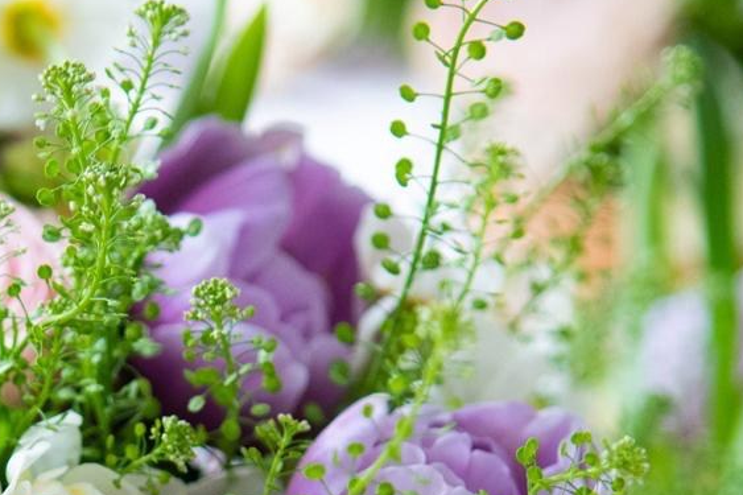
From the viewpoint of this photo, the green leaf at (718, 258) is 66.3 centimetres away.
